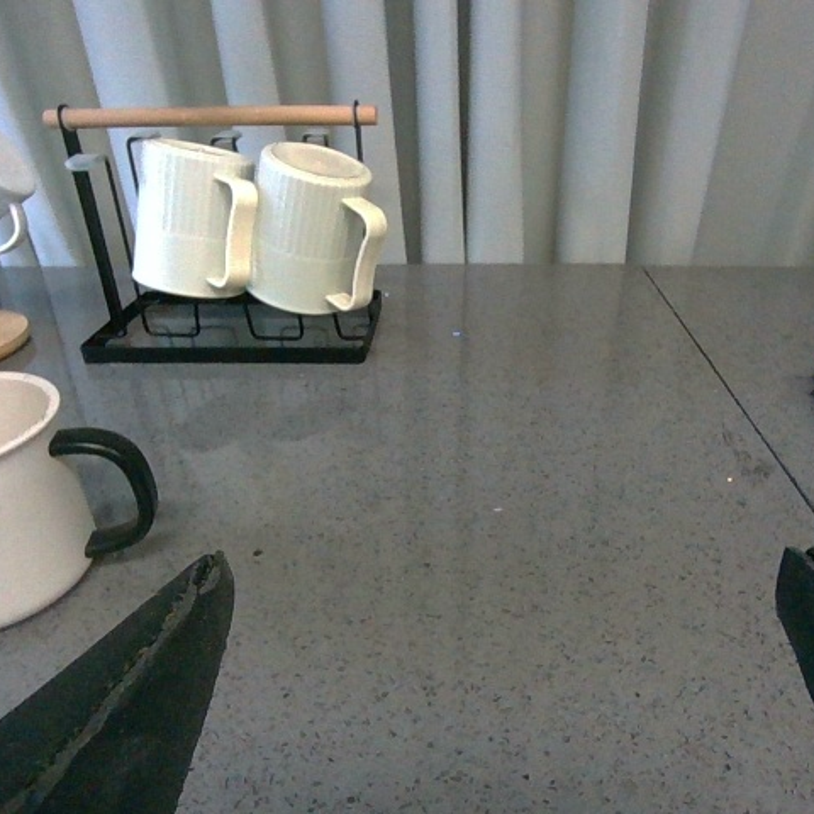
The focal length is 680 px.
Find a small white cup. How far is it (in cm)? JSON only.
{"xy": [197, 194], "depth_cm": 45.4}
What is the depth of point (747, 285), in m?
0.665
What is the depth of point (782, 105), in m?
0.685
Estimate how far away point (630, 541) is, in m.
0.342
